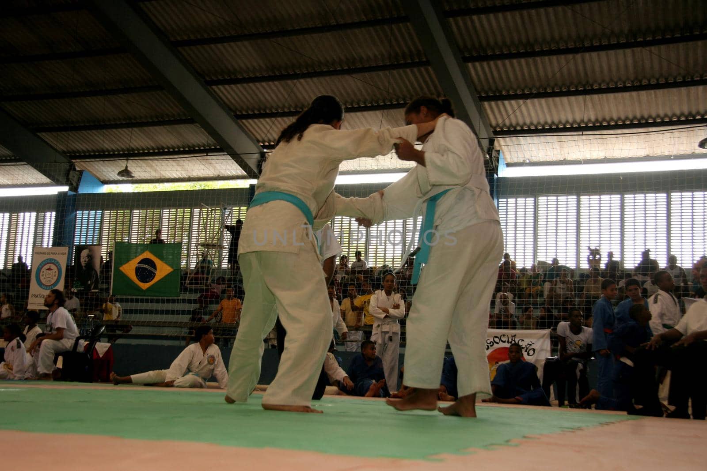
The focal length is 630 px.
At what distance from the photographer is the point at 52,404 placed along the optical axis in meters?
2.28

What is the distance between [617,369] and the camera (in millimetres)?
5234

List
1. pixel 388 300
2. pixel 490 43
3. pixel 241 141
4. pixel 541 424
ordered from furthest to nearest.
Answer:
pixel 241 141, pixel 490 43, pixel 388 300, pixel 541 424

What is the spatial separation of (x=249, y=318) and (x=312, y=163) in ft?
2.59

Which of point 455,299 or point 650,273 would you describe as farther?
point 650,273

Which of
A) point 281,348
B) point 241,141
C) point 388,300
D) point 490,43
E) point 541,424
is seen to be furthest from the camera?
point 241,141

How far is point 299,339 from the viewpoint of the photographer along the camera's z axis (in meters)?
2.52

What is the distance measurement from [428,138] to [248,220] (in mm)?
950

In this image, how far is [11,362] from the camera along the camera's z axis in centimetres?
806

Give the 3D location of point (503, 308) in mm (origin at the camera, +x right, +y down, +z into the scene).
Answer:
(2190, 1064, 9141)

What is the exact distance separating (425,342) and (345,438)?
4.38 ft

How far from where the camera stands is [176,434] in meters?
1.31

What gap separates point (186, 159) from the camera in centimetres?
1477

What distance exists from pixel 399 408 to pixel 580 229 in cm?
945

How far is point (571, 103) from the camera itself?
11.6m

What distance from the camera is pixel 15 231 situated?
1590 centimetres

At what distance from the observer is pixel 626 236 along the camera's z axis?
36.1ft

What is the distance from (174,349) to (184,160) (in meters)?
5.93

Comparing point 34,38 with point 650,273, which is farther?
point 34,38

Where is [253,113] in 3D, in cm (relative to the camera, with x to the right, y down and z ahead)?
(-211, -258, 1319)

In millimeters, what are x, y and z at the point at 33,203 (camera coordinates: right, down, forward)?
(-8047, -812, 15758)

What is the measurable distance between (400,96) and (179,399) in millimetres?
9926

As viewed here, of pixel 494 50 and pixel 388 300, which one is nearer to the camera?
pixel 388 300
